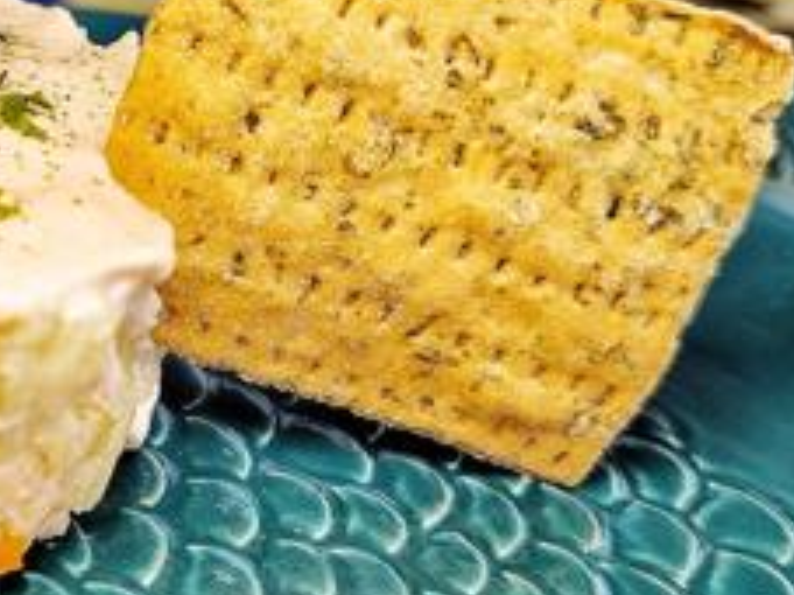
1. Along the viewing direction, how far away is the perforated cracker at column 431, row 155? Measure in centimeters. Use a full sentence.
Measured from the camera, the perforated cracker at column 431, row 155 is 31.3 centimeters away.
